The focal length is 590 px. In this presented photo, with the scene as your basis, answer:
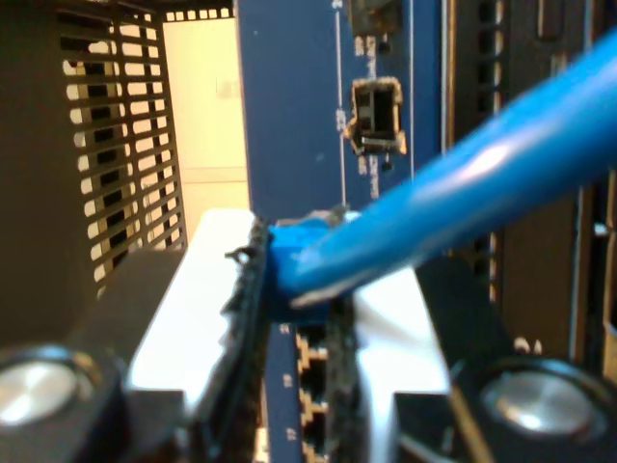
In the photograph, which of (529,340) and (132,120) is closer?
(529,340)

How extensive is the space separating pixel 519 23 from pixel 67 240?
0.977 feet

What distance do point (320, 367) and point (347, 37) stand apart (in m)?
0.076

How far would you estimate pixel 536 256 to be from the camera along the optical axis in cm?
11.9

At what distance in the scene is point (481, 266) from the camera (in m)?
0.122

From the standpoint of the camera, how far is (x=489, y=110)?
0.113m

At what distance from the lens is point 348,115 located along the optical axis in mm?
126

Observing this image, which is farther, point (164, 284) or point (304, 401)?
point (304, 401)

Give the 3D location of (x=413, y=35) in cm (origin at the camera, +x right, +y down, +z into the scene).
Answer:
(2.0, -4.0, 12.1)

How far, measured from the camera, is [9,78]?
29.1cm

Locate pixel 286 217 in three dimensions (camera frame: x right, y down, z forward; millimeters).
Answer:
(-6, -3, 133)

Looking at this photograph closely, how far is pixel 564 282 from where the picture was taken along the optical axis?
119 millimetres

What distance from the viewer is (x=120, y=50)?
0.419 m

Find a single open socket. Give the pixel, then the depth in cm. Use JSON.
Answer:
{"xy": [376, 116], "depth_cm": 12.5}

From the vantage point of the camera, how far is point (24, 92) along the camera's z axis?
30.3 centimetres

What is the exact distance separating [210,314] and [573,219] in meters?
0.077

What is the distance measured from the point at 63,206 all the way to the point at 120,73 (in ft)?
0.411

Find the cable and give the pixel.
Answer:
(463, 188)

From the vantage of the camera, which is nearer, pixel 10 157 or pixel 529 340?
pixel 529 340
